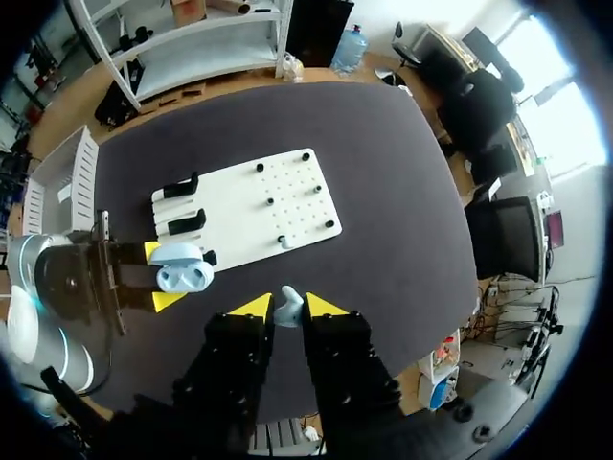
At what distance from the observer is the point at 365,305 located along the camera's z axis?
12.55 inches

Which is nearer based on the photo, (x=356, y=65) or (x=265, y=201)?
(x=265, y=201)

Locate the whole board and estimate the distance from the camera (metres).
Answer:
(258, 205), 0.314 metres

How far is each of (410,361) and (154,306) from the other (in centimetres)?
47.5

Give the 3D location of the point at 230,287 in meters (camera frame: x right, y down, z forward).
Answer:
(-0.099, 0.099, 0.292)

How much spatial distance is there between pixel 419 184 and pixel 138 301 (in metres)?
0.513

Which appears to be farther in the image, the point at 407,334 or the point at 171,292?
the point at 407,334

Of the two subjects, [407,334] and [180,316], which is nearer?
[180,316]

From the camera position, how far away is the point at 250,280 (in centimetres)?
29.9

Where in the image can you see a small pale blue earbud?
(287, 303)

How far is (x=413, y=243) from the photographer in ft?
1.159

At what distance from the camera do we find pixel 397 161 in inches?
15.00

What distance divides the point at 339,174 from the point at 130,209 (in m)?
0.394

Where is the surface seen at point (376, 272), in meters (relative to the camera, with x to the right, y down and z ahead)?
(0.145, 0.087, 0.331)

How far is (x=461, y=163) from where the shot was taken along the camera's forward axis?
138.5cm

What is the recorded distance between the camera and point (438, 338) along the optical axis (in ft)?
1.080

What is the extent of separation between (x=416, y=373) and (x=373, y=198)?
1.508 m

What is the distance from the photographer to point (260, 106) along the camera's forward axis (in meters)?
0.354

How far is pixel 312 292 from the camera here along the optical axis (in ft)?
1.017
